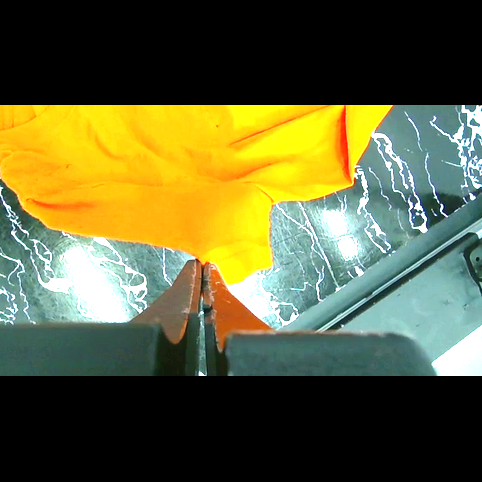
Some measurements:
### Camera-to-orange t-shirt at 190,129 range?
34.7 centimetres

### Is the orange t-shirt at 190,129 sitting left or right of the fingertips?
left

